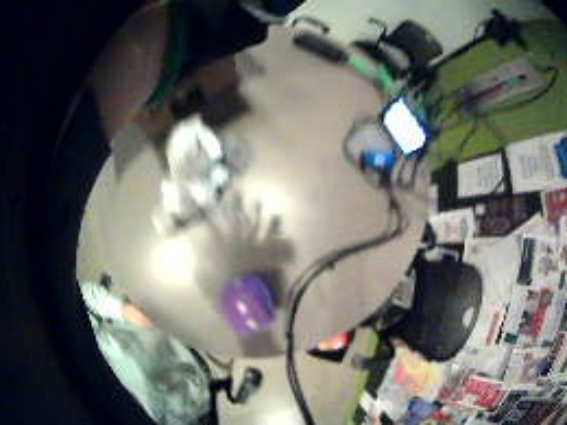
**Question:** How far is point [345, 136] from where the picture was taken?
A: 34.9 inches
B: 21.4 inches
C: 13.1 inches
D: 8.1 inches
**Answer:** C

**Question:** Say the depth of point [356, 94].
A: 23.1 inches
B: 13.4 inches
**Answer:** B

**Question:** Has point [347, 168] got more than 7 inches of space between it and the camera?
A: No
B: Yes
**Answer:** B

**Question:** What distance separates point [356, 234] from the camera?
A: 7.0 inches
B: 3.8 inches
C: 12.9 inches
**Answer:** C

